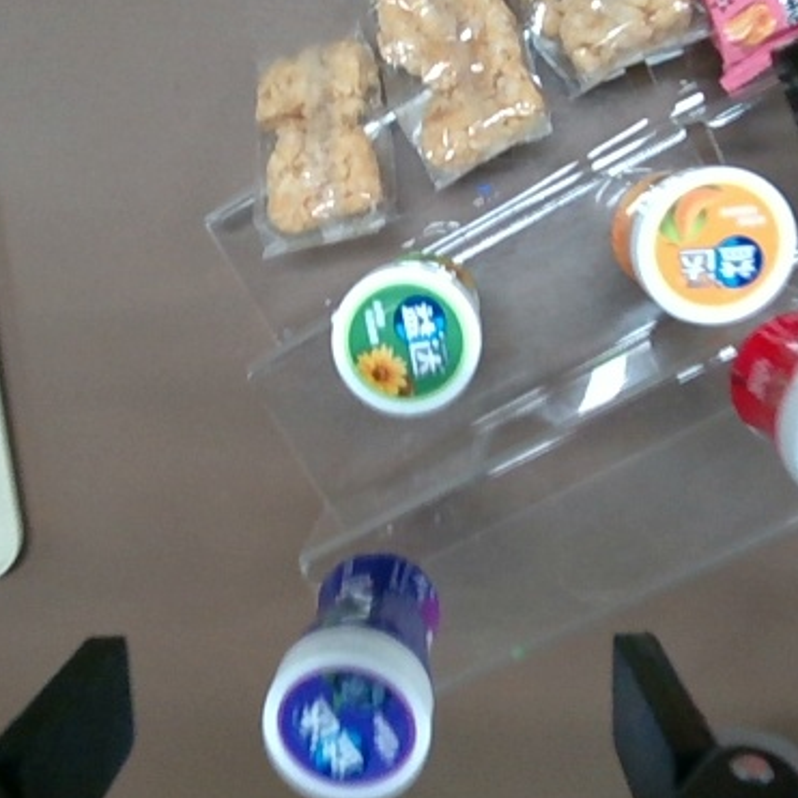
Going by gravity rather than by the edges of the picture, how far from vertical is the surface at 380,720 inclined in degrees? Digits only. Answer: 86
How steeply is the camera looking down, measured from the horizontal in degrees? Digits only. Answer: 74
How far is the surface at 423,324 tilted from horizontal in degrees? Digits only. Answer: 2
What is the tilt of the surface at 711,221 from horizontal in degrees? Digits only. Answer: 1
